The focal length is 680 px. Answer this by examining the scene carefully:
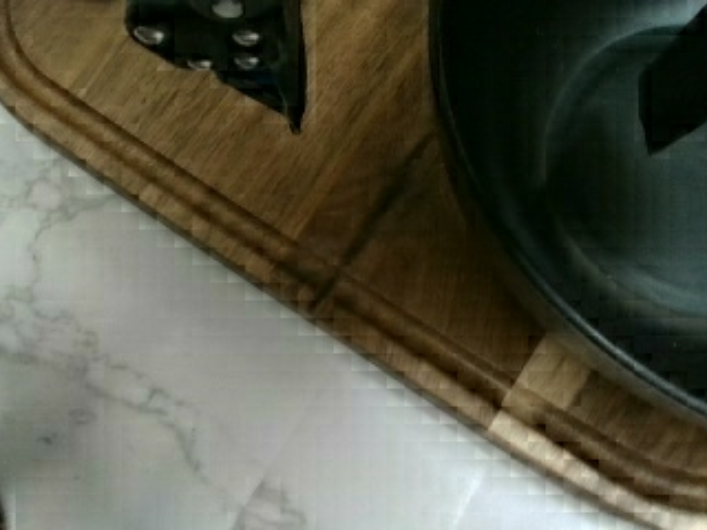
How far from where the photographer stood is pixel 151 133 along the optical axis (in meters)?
0.208

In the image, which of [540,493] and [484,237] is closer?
[484,237]

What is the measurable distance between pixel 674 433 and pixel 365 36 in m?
0.146

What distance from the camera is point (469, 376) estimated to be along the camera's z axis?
0.188 m

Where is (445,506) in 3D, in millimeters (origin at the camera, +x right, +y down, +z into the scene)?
(26, 68, 193)

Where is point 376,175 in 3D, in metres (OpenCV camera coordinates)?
(0.007, -0.027, 0.204)

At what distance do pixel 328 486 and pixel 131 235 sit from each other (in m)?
0.099

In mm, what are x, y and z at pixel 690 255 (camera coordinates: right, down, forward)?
(94, -3, 193)

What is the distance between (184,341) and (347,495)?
67 mm

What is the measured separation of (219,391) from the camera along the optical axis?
0.203m

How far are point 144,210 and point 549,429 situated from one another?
13.3cm

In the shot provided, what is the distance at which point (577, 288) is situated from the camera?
19.0 centimetres

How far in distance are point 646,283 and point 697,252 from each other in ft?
0.056

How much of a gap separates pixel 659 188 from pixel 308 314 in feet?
0.350

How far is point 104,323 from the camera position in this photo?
0.685 ft

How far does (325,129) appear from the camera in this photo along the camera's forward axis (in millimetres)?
208

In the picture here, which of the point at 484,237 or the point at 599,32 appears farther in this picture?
the point at 599,32

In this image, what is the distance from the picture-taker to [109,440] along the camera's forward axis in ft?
0.658

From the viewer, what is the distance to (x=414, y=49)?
0.215 meters

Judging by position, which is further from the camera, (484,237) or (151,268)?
(151,268)

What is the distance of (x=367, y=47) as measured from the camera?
0.216 m
